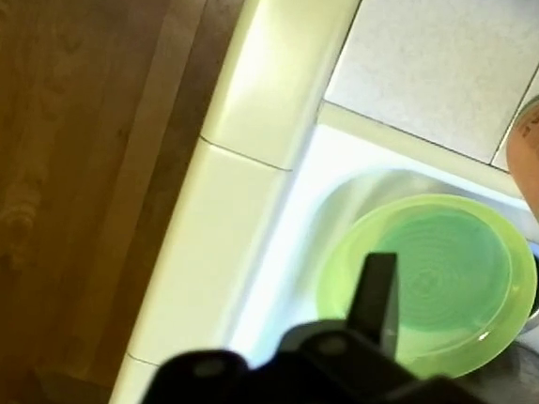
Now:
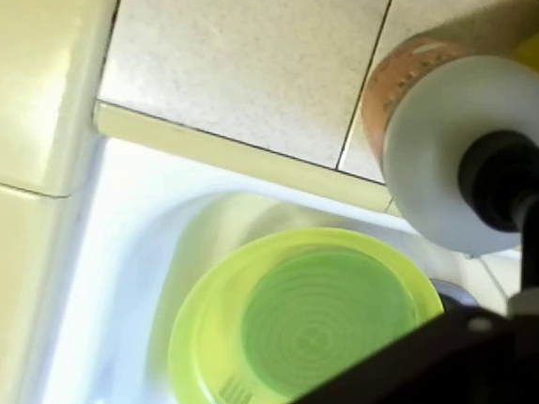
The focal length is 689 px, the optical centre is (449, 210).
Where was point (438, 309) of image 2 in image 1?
[532, 274]
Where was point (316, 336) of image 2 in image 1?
[428, 279]
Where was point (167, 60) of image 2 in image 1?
[378, 74]
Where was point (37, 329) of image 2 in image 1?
[255, 264]
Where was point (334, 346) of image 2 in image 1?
[441, 288]
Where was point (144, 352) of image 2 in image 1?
[293, 279]
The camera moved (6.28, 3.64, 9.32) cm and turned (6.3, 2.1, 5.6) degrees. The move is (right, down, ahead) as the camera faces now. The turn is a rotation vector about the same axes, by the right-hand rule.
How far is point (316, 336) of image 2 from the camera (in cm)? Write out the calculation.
In image 1: (428, 279)
Lens distortion: small
Without the rotation = (428, 279) rotated by (-6.3, -2.1, -5.6) degrees = (413, 360)
Shift in x = 413 - 316 = 97 px
Pixels from centre = 413 - 449 = -36 px
Depth = (focal length * move right - pixels from centre * move ahead) / shift = (689 * 6.28 - (-36) * 9.32) / 97 = (4326.92 - (-335.52)) / 97 = 4662.44 / 97 = 48.1 cm
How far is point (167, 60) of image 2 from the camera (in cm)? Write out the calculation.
In image 1: (378, 74)
Lens distortion: small
Without the rotation = (378, 74) rotated by (-6.3, -2.1, -5.6) degrees = (344, 159)
Shift in x = 344 - 167 = 177 px
Pixels from centre = 344 - 449 = -105 px
Depth = (focal length * move right - pixels from centre * move ahead) / shift = (689 * 6.28 - (-105) * 9.32) / 177 = (4326.92 - (-978.6)) / 177 = 5305.52 / 177 = 30.0 cm
